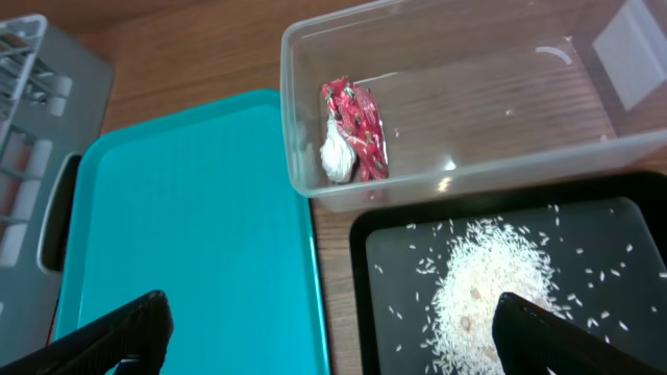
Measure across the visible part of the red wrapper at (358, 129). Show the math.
Actual span ~ 4.3 cm
Endpoints: (343, 136), (379, 121)
Span in pixels = sqrt((379 - 343)**2 + (136 - 121)**2) = 39 px
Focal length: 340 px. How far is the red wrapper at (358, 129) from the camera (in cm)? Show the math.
Depth = focal length * actual span / span in pixels = 340 * 4.3 / 39 = 37.5 cm
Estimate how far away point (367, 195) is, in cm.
28.5
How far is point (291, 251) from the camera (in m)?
0.355
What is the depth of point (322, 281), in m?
0.338
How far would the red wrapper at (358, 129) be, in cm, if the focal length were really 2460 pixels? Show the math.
Depth = focal length * actual span / span in pixels = 2460 * 4.3 / 39 = 271.2 cm
